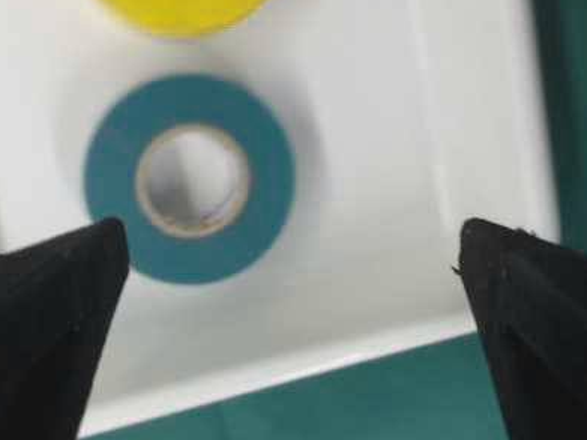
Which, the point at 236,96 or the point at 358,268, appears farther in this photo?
the point at 358,268

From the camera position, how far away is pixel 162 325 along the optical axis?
1.132ft

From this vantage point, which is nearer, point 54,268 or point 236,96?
point 54,268

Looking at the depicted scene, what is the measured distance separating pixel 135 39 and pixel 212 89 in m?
0.034

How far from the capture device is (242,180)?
1.079ft

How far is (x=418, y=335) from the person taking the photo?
33.5cm

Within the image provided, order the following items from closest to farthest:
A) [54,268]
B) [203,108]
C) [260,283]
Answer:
[54,268], [203,108], [260,283]

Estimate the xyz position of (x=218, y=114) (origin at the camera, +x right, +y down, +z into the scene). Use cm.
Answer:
(-2.5, -3.5, 32.4)

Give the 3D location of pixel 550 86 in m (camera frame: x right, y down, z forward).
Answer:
(0.099, -0.052, 0.375)

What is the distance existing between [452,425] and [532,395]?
10.19 inches

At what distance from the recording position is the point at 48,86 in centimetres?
32.7

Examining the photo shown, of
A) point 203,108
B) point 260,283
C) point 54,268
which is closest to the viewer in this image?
point 54,268

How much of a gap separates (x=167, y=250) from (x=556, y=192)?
0.513 feet

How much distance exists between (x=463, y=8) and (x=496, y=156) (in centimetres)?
5.3

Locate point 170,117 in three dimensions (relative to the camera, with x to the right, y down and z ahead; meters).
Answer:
(-0.040, -0.033, 0.321)

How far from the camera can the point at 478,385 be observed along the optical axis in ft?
1.244

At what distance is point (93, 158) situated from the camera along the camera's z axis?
31.7 cm

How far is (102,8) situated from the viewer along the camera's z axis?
328mm

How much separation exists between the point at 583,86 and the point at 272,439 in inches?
7.11

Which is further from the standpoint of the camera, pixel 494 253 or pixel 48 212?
pixel 48 212

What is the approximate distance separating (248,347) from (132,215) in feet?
0.204

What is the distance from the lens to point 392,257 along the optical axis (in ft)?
1.196

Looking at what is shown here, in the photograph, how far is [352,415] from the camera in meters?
0.367
